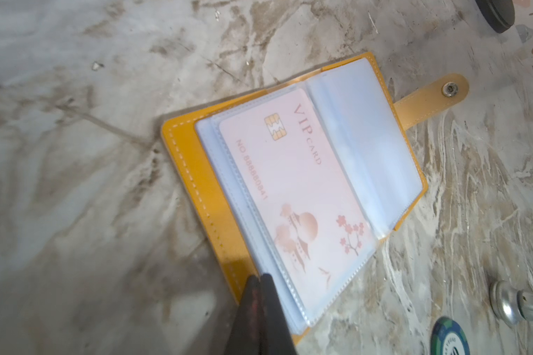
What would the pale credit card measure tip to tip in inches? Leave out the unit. 3.4
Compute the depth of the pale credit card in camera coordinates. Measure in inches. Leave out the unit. 4.4
